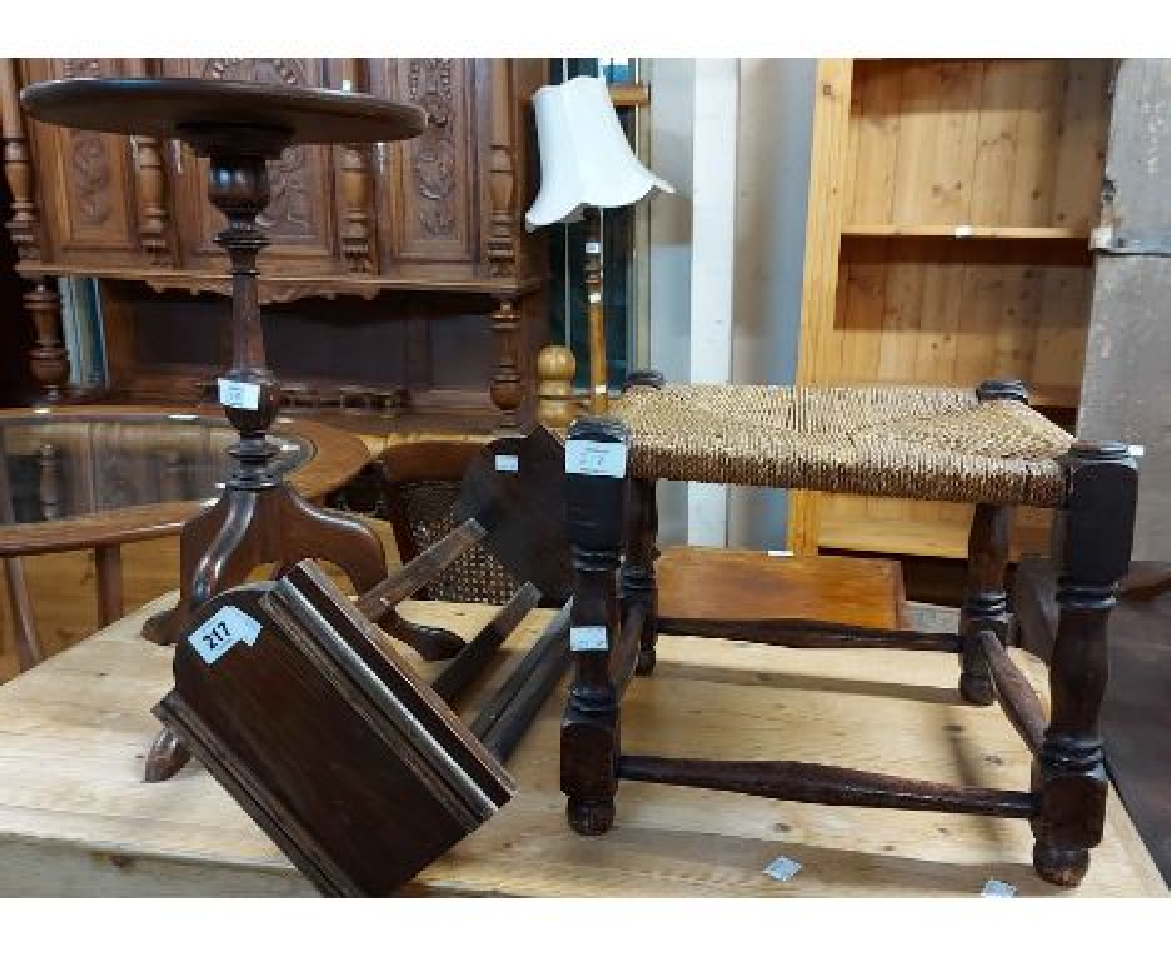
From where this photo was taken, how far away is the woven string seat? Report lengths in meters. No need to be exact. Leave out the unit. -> 1.3
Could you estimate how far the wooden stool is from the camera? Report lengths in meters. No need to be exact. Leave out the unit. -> 1.2
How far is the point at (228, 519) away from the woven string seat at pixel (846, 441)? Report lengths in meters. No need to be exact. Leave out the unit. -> 0.6
